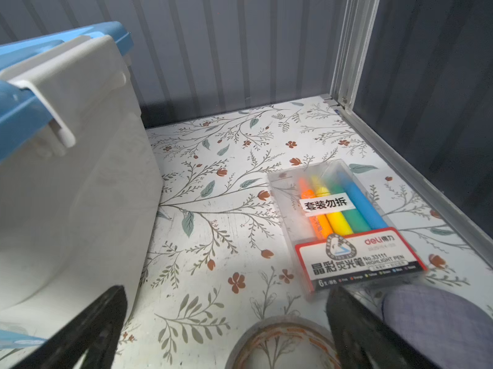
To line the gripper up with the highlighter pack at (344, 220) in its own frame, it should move 12 centimetres right and 4 centimetres down.
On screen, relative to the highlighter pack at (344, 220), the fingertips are lower.
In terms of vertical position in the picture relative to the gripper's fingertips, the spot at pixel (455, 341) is further down.
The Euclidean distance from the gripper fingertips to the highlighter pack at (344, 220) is 16 centimetres.
